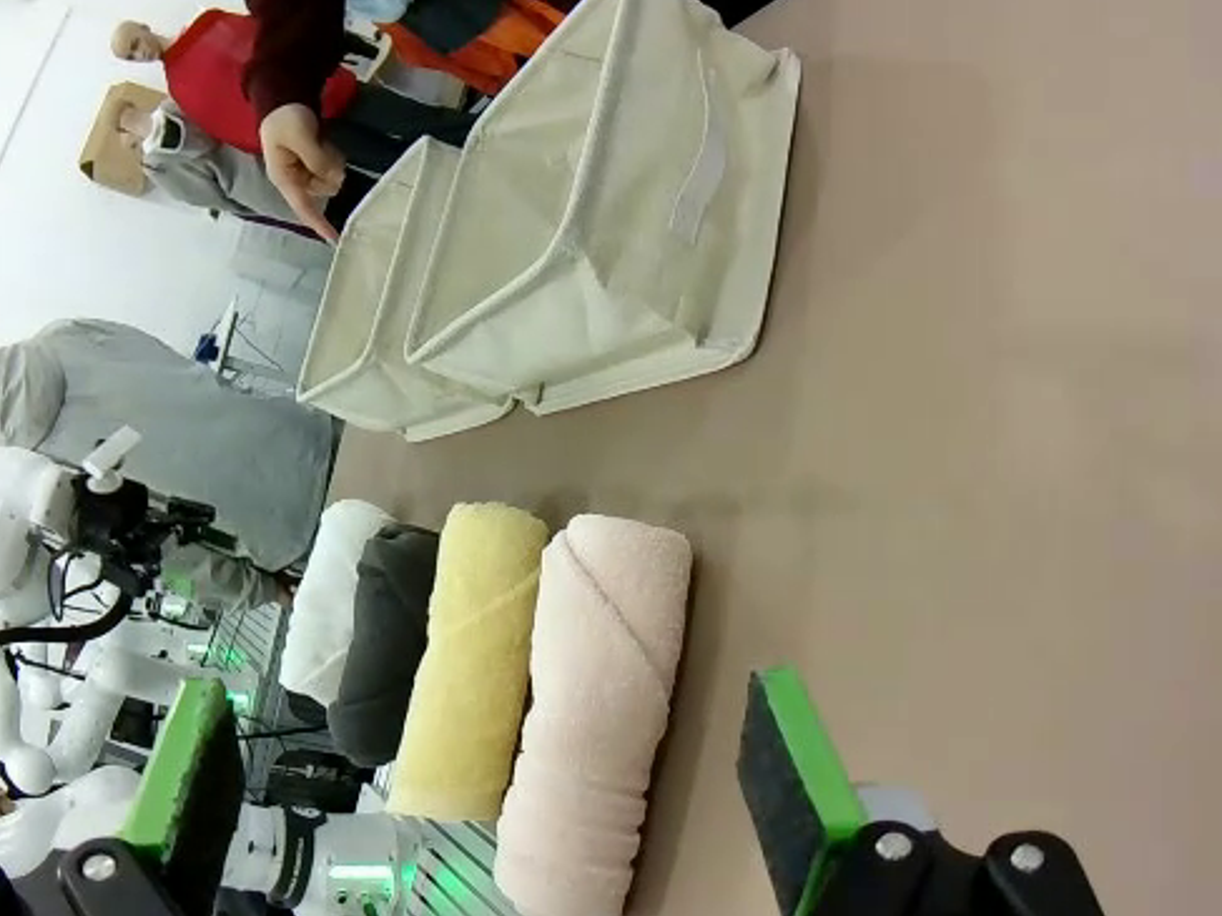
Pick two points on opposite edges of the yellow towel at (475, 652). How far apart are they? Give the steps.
True size ≈ 21.4 cm
Endpoints: (442, 819), (505, 507)
Size in pixels = √((505 − 442)² + (819 − 507)²) = 318 px
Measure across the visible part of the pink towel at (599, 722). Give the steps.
True size ≈ 7.0 cm
Endpoints: (530, 711), (661, 733)
Size in pixels = √((661 − 530)² + (733 − 711)²) = 133 px
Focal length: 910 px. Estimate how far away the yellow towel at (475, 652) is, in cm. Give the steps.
Depth = focal length × true size ÷ size in pixels = 910 × 21.4 ÷ 318 = 61.2 cm
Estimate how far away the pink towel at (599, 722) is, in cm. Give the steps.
Depth = focal length × true size ÷ size in pixels = 910 × 7.0 ÷ 133 = 47.9 cm
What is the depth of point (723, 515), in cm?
48.3
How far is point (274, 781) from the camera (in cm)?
210.8
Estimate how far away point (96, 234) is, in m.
4.53
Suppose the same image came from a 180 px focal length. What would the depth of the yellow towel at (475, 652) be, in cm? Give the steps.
Depth = focal length × true size ÷ size in pixels = 180 × 21.4 ÷ 318 = 12.1 cm
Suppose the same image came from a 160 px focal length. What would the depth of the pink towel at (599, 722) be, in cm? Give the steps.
Depth = focal length × true size ÷ size in pixels = 160 × 7.0 ÷ 133 = 8.4 cm
